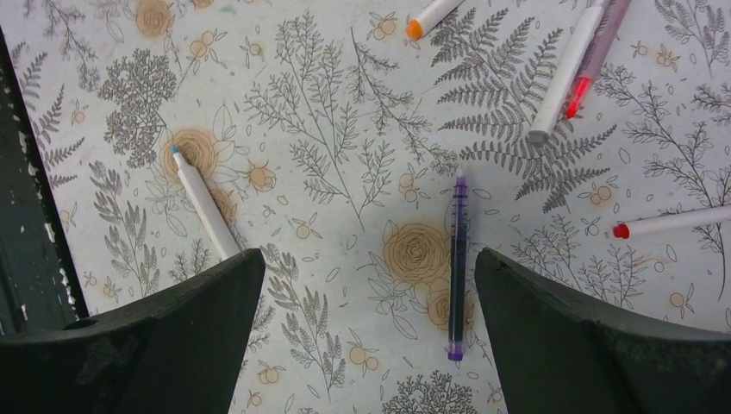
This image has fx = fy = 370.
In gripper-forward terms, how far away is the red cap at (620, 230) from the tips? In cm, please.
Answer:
The red cap at (620, 230) lies ahead of the gripper tips, along the gripper axis, by 5.6 centimeters.
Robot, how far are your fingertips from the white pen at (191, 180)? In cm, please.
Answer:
From the end effector fingertips to the white pen at (191, 180) it is 16.3 centimeters.
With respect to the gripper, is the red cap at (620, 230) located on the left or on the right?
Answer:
Compared with the jaws, the red cap at (620, 230) is off to the right.
